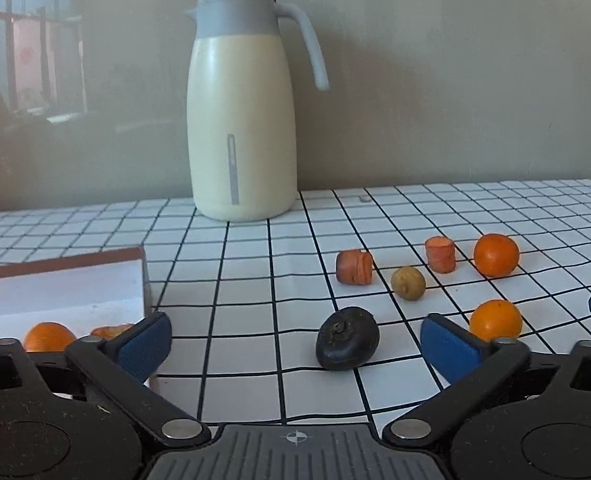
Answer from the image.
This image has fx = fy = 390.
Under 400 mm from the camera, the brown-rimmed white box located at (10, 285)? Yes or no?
Yes.

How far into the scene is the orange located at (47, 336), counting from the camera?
It's 199 mm away.

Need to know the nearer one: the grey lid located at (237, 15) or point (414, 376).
Point (414, 376), it seems.

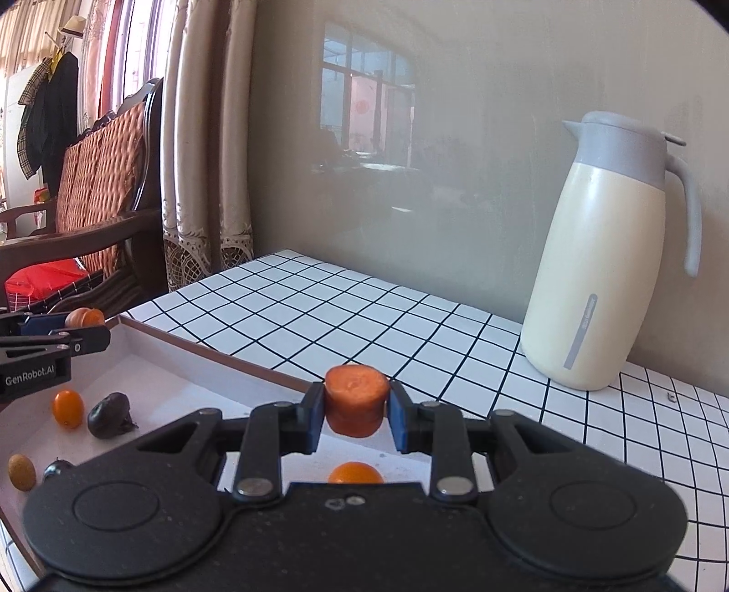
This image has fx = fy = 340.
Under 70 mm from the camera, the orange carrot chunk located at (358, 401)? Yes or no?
No.

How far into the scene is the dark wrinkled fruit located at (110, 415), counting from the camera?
It's 198 mm away.

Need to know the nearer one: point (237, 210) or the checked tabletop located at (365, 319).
The checked tabletop located at (365, 319), it seems.

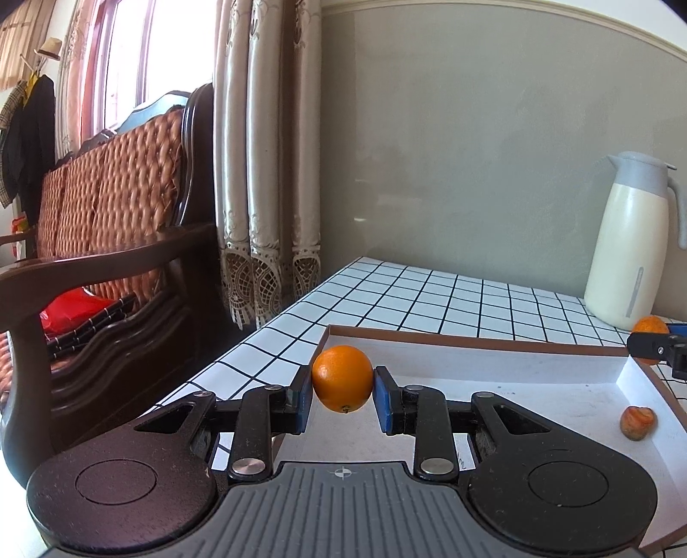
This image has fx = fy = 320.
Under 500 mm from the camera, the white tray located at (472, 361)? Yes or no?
Yes.

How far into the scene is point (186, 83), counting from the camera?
It's 839 mm away.

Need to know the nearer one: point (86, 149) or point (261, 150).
Point (261, 150), it seems.

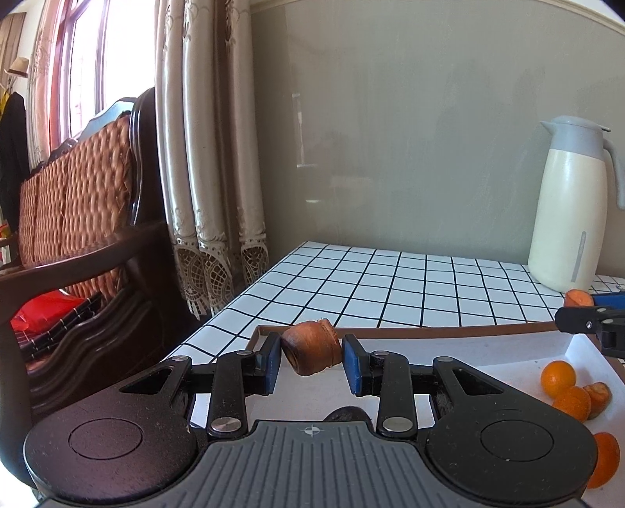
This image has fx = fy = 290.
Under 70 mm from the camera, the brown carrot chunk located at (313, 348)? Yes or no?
No.

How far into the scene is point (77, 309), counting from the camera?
It's 524 mm away.

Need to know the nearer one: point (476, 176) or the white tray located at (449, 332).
The white tray located at (449, 332), it seems.

